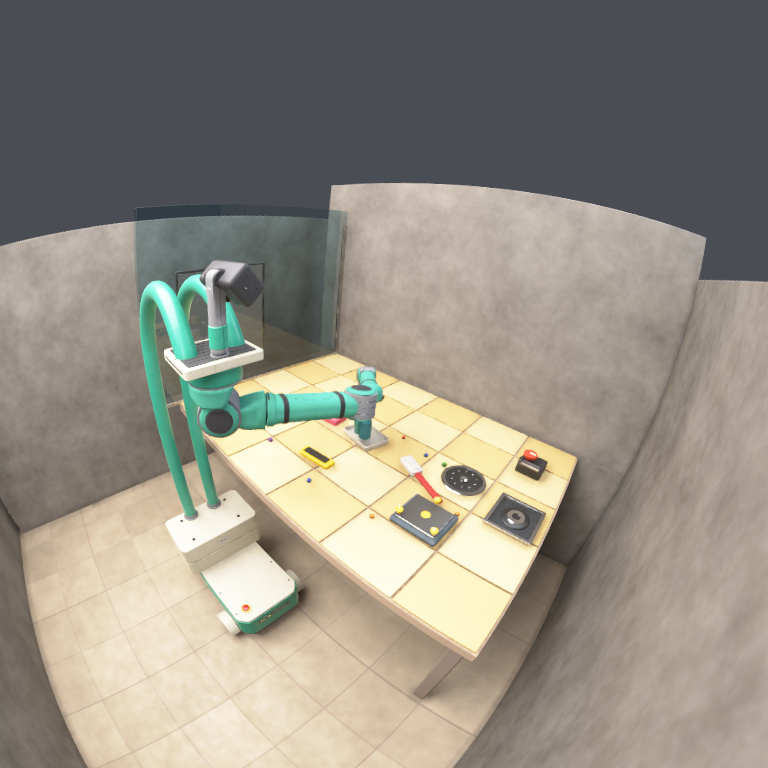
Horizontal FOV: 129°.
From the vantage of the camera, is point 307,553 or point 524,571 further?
point 307,553

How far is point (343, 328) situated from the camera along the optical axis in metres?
2.495

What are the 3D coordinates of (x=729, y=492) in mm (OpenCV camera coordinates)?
(660, 207, 386)

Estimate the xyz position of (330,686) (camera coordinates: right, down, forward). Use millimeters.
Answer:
(-242, 1366, 1099)

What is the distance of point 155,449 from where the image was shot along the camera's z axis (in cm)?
206.9

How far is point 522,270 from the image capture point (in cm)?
156.1

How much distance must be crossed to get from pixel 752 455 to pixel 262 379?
225.7 cm

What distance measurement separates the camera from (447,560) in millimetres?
1018

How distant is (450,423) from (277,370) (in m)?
1.172

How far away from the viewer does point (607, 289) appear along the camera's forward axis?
1.312m

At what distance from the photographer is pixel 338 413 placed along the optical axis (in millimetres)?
1004

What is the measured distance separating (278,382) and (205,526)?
988 millimetres

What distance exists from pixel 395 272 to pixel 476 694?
238.9 cm

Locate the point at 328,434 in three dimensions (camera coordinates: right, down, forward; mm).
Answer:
(-269, 244, 1624)

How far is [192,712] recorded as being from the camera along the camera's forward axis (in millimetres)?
814

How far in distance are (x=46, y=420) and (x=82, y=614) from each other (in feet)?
3.803

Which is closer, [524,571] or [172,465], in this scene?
[524,571]

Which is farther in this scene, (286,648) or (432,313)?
(432,313)

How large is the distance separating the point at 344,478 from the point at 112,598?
1.562m

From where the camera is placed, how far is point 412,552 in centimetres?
104.2

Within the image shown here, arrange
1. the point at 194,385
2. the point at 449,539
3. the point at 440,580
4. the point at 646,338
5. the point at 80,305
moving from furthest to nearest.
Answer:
the point at 80,305 → the point at 646,338 → the point at 449,539 → the point at 440,580 → the point at 194,385

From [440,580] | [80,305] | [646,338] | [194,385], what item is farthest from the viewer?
[80,305]

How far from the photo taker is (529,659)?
45.57 inches
